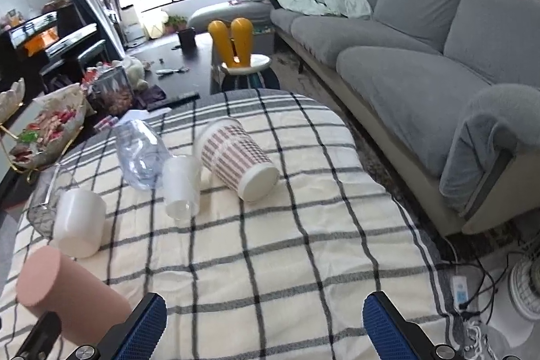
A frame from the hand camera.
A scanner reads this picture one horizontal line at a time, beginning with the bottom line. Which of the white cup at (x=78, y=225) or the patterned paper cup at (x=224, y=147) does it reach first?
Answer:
The white cup.
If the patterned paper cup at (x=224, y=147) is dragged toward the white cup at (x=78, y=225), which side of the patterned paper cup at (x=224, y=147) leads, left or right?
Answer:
Left.
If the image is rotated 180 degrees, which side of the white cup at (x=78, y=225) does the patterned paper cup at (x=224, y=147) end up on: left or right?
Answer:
Left.
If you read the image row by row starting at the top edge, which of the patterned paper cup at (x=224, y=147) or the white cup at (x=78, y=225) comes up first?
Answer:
The patterned paper cup.
